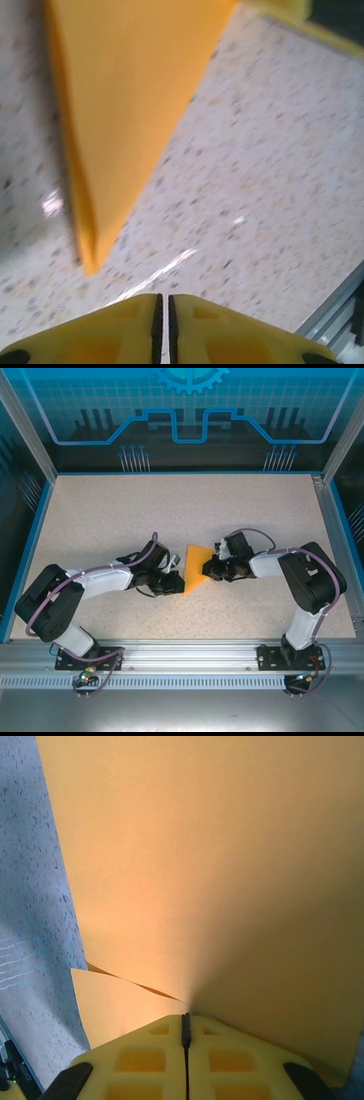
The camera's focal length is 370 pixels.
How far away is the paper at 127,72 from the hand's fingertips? 2.7 inches
